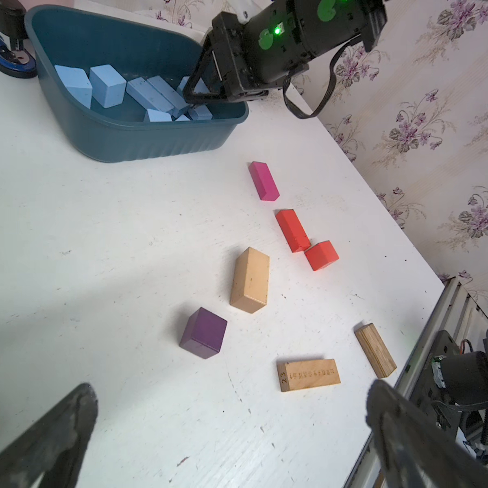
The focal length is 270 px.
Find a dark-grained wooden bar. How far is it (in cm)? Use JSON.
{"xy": [375, 350], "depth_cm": 35.8}
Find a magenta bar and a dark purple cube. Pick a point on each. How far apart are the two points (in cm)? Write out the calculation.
Magenta bar: pixel (264, 181), depth ≈ 41.5 cm
Dark purple cube: pixel (202, 334), depth ≈ 23.7 cm
Offset across the image ≈ 17.6 cm
Depth offset = 41.5 - 23.7 = 17.8 cm
Straight-line distance = √(offset across the image² + depth offset²) = √(17.6² + 17.8²) = 25.0 cm
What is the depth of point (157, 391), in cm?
22.4
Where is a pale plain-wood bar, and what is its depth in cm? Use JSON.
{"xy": [251, 278], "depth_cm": 29.2}
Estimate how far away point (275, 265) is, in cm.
36.1
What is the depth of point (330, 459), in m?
0.27
